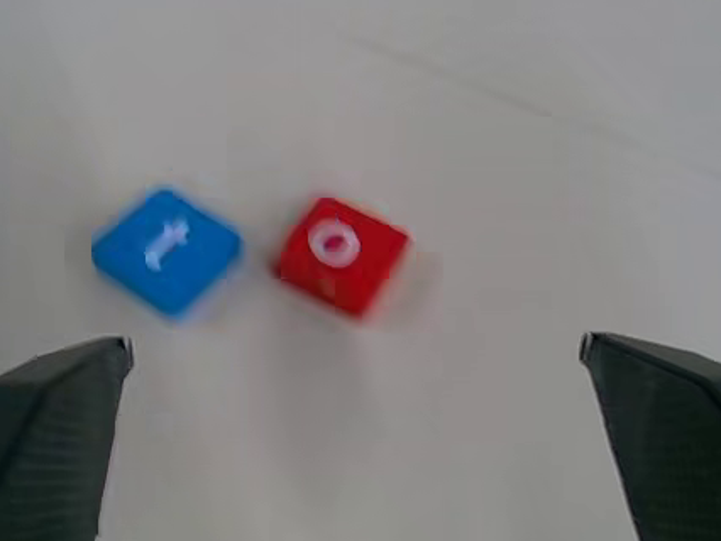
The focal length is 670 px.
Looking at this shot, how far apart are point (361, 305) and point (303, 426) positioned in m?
0.041

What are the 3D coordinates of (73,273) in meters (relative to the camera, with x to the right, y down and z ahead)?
(-0.088, 0.001, 0.200)

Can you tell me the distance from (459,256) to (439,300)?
19 millimetres

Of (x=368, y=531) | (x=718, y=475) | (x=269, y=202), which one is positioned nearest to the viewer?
(x=718, y=475)

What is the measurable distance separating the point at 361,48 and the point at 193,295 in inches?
5.53

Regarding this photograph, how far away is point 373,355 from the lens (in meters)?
0.194

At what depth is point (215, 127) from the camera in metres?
0.243

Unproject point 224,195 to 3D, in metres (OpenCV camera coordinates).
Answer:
(-0.046, -0.025, 0.223)

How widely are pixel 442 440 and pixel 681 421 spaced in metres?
0.105

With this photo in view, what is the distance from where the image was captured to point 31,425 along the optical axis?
6.7cm

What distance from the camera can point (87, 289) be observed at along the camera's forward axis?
0.196 metres

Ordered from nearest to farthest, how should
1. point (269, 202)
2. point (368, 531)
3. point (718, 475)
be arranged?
1. point (718, 475)
2. point (368, 531)
3. point (269, 202)

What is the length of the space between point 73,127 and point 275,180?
0.077 meters

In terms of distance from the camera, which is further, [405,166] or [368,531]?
[405,166]

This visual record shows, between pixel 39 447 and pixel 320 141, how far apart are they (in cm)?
18.7

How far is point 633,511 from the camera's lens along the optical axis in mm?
90

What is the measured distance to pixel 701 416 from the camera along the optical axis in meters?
0.074

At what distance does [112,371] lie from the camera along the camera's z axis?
97 millimetres

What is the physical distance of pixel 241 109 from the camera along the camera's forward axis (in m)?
0.251

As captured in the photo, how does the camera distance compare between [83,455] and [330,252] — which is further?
[330,252]

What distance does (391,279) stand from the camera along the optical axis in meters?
0.208

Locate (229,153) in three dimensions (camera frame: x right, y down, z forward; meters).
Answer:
(-0.046, -0.041, 0.235)
